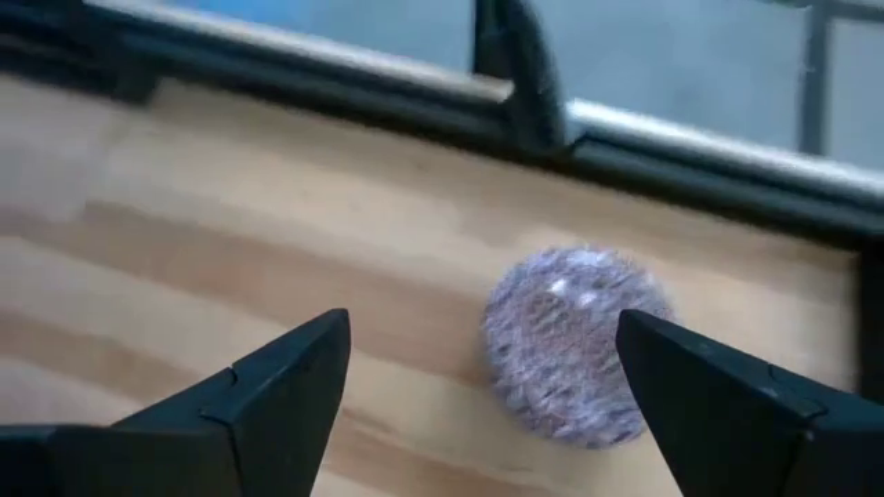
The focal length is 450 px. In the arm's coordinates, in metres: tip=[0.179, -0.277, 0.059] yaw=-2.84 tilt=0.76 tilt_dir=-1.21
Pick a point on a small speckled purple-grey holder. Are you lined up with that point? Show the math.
Small speckled purple-grey holder: at (576, 344)
Spot straight below the gripper: (491, 350)
Offset right in the image ≈ 0.027 m
Offset up in the image ≈ 0.001 m
Image right, in the arm's axes = (cos(yaw), sin(yaw)) = (cos(-2.84), sin(-2.84)) = (-0.955, -0.297)
Image up, in the arm's axes = (-sin(yaw), cos(yaw)) = (0.297, -0.955)
Move = offset right × image right + offset up × image up = 0.027 × (-0.955, -0.297) + 0.001 × (0.297, -0.955) = (-0.025, -0.009) m
Goal = tip + move = (0.179, -0.277) + (-0.025, -0.009) = (0.154, -0.286) m
Length of the move = √((-0.025)² + (-0.009)²) = 0.027 m
Lined up (within 0.02 m)? 0.027 ≥ 0.02, so no
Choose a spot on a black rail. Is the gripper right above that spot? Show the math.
Black rail: at (413, 90)
Spot straight below the gripper: (491, 350)
Offset right in the image ≈ -0.031 m
Offset up in the image ≈ 0.120 m
Image right, in the arm's axes = (cos(yaw), sin(yaw)) = (cos(-2.84), sin(-2.84)) = (-0.955, -0.297)
Image up, in the arm's axes = (-sin(yaw), cos(yaw)) = (0.297, -0.955)
Move = offset right × image right + offset up × image up = -0.031 × (-0.955, -0.297) + 0.120 × (0.297, -0.955) = (0.065, -0.105) m
Goal = tip + move = (0.179, -0.277) + (0.065, -0.105) = (0.244, -0.382) m
Length of the move = √(0.065² + (-0.105)²) = 0.123 m
Lined up (within 0.02 m)? 0.123 ≥ 0.02, so no
